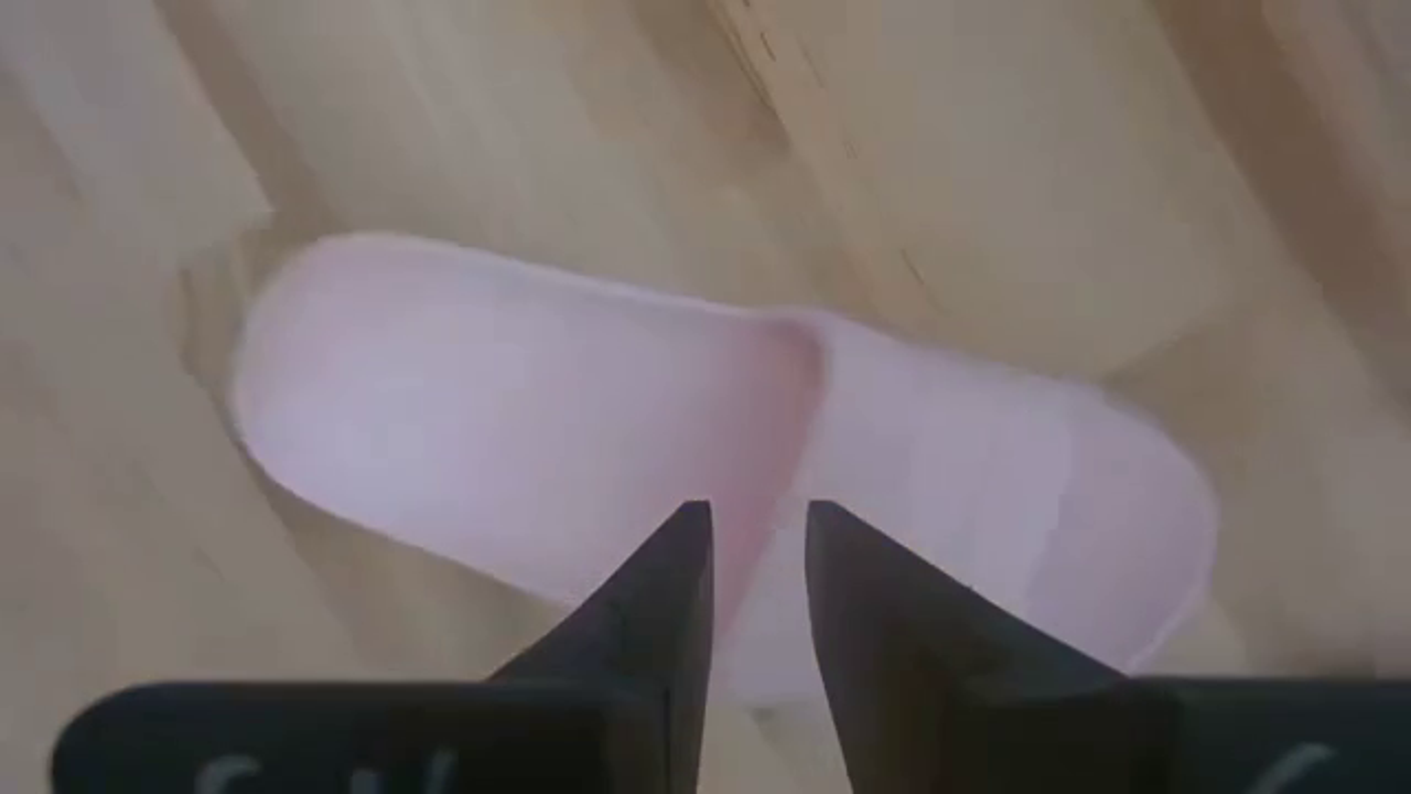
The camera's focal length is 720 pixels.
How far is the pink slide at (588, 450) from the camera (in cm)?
21.5
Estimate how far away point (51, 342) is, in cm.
21.2
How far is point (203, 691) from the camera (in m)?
0.04
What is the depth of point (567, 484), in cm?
21.2
